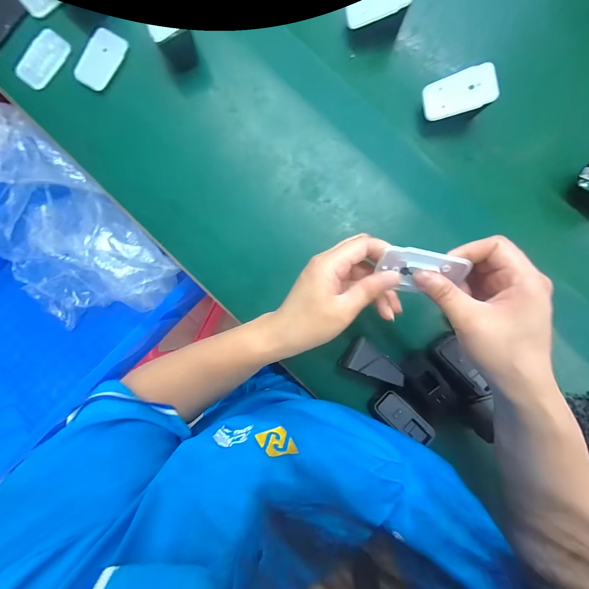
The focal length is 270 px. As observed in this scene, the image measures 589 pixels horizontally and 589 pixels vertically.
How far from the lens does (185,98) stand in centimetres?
33.9

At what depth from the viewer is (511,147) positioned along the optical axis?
628 mm

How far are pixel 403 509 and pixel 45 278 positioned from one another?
65.6cm

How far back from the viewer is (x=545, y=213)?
33.7cm

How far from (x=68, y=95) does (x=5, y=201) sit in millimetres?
185

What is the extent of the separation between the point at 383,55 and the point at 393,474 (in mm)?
462

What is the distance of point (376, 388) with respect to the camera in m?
0.326

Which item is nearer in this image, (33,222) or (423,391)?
(423,391)

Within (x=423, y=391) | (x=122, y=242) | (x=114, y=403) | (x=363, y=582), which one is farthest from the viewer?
(x=122, y=242)

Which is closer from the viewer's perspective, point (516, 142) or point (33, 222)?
point (33, 222)

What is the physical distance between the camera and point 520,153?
2.021 ft

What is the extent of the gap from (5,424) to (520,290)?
87.4cm

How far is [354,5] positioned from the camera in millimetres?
312

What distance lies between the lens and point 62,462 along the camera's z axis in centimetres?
18.3

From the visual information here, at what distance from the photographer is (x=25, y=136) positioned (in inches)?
13.71

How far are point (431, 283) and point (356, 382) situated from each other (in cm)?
16.3

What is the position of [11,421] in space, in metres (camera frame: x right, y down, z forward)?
(-0.590, 0.264, 0.569)

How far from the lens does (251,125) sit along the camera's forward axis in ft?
1.108

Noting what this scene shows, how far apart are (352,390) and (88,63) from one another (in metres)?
0.514

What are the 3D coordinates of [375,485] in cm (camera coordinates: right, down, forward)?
(5.6, 13.1, 18.7)

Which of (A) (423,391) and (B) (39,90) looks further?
(B) (39,90)

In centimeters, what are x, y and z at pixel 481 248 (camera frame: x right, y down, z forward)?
(13.9, -3.5, 20.3)

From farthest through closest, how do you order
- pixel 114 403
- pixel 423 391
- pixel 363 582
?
pixel 423 391 → pixel 114 403 → pixel 363 582
